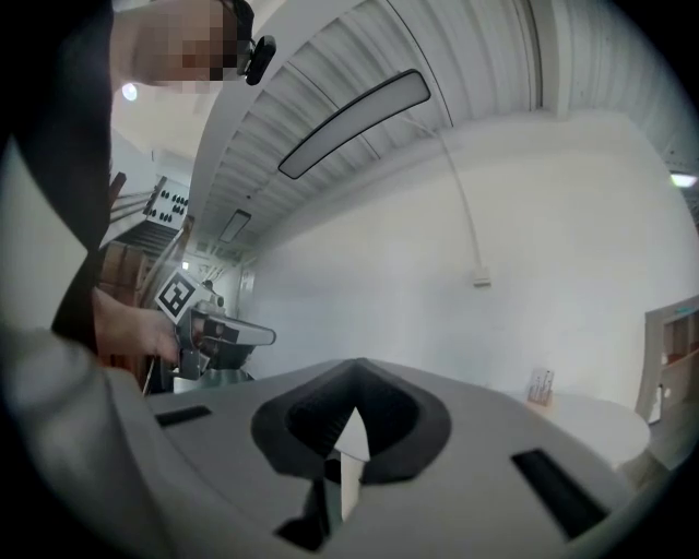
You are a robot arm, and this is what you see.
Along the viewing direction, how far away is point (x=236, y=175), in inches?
61.4
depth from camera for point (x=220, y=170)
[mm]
1438
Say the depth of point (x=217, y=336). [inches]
7.8
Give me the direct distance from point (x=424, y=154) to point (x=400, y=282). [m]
1.101
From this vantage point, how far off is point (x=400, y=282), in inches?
40.6
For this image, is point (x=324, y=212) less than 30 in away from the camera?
Nope
